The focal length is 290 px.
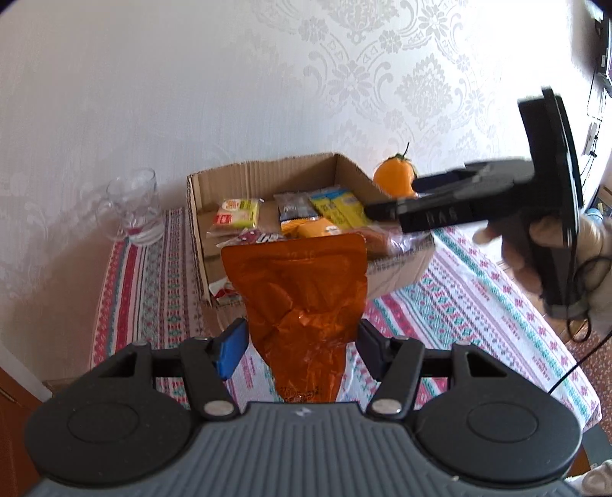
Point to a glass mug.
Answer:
[134, 207]

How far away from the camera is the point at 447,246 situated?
0.405 m

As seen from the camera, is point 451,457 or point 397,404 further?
point 397,404

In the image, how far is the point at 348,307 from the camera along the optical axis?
0.453 feet

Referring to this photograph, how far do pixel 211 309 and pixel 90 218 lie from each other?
0.366 m

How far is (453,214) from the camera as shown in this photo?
0.164 meters

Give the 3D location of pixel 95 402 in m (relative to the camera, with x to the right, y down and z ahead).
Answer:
(-0.052, 0.037, 0.051)

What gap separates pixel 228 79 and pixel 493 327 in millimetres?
499

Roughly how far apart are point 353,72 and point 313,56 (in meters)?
0.080

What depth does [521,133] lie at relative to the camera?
644mm

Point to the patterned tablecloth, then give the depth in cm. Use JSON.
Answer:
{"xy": [478, 298], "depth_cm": 32.2}

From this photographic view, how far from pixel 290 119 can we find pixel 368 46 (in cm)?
19.7

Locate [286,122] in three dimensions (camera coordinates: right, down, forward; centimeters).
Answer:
(-2.8, -22.1, 43.4)

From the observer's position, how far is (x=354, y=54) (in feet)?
1.273

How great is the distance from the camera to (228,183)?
42.0 cm

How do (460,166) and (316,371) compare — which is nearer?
(316,371)

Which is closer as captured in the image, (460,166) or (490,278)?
(490,278)

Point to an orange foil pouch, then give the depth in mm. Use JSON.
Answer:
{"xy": [302, 291], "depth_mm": 137}

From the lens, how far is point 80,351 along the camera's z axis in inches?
21.81

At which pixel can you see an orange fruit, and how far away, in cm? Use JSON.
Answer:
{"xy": [396, 180], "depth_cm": 46.3}

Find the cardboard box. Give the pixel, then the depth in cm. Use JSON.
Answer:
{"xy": [260, 168], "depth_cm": 42.7}

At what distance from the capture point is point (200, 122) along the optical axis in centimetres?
38.4
